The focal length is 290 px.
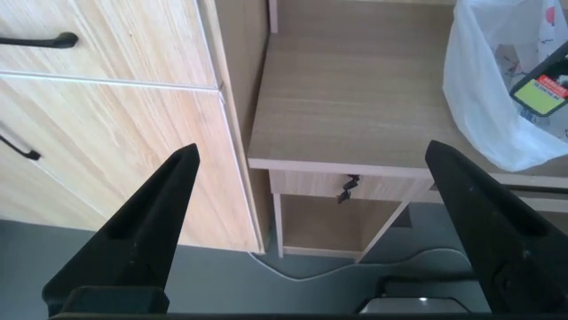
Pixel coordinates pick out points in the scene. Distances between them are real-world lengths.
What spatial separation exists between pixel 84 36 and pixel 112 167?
1.054ft

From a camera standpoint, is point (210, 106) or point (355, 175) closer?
point (210, 106)

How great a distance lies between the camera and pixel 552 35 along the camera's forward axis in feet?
1.584

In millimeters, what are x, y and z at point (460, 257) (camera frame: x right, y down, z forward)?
(649, 325, 1078)

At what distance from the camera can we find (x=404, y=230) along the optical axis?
1128 millimetres

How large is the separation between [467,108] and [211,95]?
370 mm

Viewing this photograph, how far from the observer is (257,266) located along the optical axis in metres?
1.060

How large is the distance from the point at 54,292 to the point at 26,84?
48.1 cm

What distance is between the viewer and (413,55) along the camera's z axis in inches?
23.35

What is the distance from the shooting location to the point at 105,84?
396 mm

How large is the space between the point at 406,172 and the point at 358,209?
59.5cm

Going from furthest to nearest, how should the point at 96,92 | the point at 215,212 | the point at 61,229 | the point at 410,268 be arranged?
the point at 61,229 > the point at 410,268 > the point at 215,212 > the point at 96,92

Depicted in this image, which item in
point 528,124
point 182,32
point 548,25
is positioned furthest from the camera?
point 548,25

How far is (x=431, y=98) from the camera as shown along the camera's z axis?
52.7 cm

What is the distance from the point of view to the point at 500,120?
0.393 metres

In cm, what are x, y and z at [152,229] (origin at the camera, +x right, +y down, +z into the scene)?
(-3.8, 1.8, 8.9)

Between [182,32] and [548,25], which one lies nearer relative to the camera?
[182,32]

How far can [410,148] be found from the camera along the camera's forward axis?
464 mm

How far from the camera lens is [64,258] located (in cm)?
110.7

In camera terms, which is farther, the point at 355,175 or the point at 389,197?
the point at 389,197

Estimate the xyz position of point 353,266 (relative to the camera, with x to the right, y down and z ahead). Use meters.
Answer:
(0.257, 0.350, 1.058)

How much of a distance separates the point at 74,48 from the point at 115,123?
135 millimetres

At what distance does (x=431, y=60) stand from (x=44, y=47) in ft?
2.054
